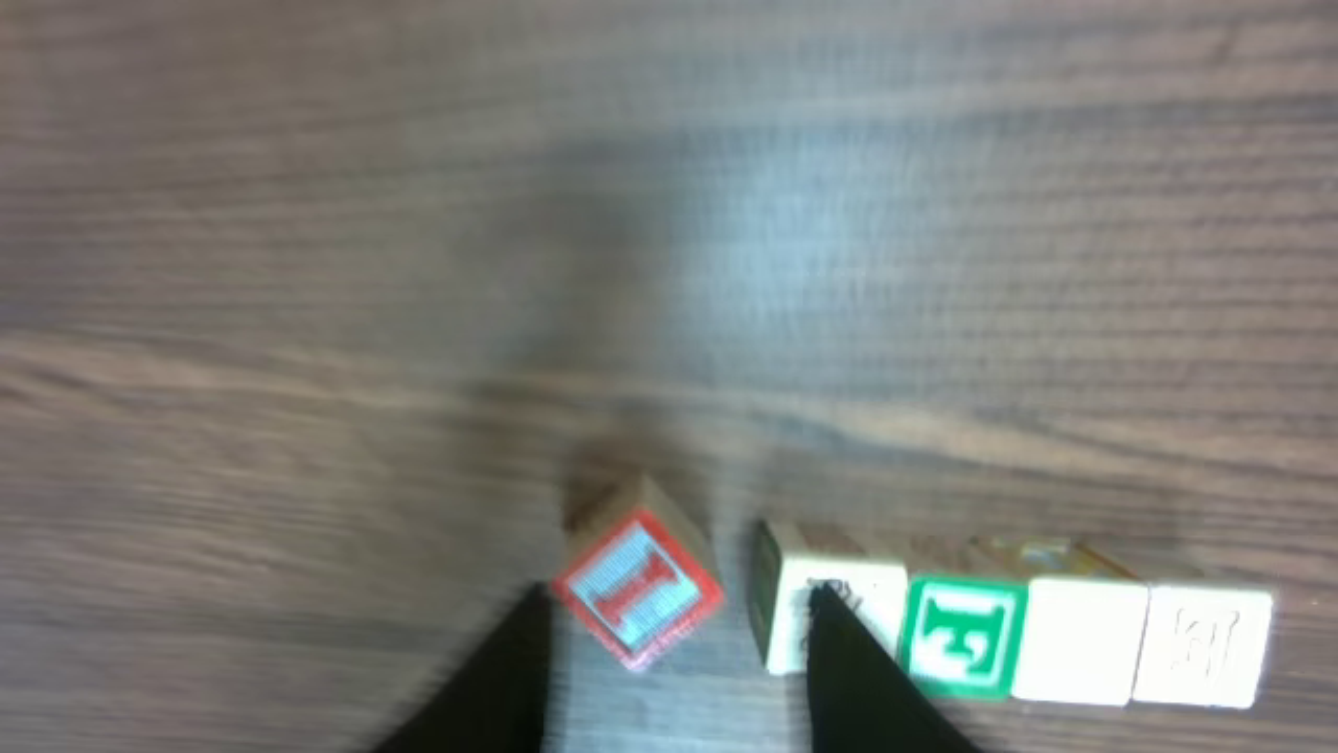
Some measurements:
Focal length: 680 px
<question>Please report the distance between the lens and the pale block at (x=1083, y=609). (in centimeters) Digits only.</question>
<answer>16.1</answer>
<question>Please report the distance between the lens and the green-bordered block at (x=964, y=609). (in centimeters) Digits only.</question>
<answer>15.9</answer>
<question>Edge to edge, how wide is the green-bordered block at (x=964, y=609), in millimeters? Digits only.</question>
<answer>29</answer>
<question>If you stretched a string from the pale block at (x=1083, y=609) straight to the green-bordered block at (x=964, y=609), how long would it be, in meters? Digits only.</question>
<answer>0.029</answer>
